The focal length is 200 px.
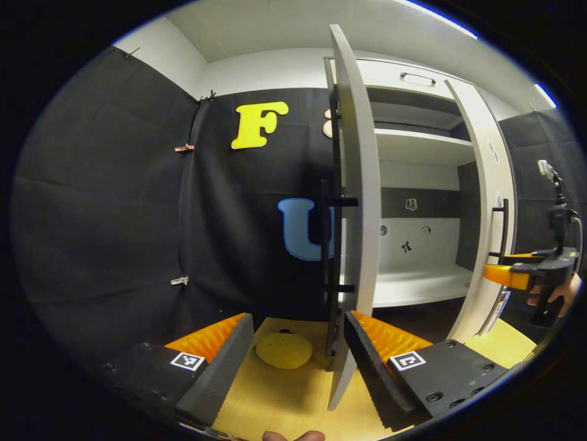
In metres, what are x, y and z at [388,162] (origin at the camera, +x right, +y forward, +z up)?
(0.352, 0.639, 0.246)

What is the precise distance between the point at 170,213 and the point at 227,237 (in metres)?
0.308

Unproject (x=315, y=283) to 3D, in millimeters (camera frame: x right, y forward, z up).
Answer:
(103, 888, -341)

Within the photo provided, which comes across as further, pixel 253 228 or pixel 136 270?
pixel 253 228

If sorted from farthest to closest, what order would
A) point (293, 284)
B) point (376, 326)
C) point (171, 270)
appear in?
point (293, 284) → point (171, 270) → point (376, 326)

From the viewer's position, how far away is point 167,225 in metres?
0.747

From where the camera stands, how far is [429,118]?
48.8 cm

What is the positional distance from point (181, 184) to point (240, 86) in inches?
30.01

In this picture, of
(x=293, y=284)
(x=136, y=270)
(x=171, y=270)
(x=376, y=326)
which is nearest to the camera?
(x=376, y=326)

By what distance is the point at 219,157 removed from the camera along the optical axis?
91.3 cm

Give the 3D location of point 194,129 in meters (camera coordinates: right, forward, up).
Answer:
(-0.551, 0.880, 0.573)

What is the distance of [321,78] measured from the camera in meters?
0.855

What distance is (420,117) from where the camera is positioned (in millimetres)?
500

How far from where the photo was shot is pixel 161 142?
0.682 metres

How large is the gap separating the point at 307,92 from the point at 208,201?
2.799 ft

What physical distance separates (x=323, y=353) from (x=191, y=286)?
27.62 inches

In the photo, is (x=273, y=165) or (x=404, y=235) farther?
(x=273, y=165)

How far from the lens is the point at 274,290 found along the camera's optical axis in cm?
90.4

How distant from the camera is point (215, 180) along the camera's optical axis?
899 millimetres

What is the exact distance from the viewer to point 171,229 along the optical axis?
2.521 feet

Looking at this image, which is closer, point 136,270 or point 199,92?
point 136,270

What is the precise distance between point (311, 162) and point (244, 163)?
0.325 metres

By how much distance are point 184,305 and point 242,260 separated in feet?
1.328
